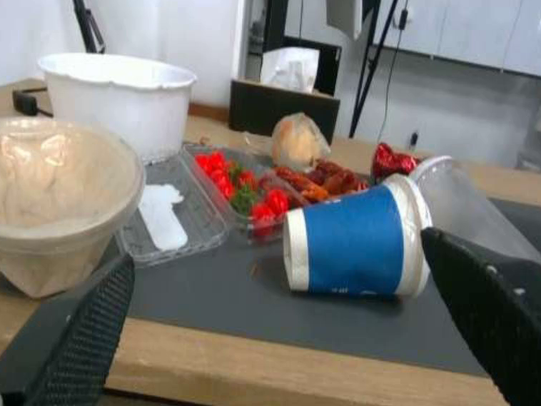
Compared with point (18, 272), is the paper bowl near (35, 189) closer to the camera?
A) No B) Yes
A

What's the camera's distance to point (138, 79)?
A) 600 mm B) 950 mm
A

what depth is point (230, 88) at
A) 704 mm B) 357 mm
A

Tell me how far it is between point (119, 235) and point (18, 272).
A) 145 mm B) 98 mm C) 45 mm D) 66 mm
B

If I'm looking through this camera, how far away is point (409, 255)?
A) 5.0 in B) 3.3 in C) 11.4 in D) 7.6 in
C

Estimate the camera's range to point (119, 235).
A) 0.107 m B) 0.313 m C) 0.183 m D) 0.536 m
B

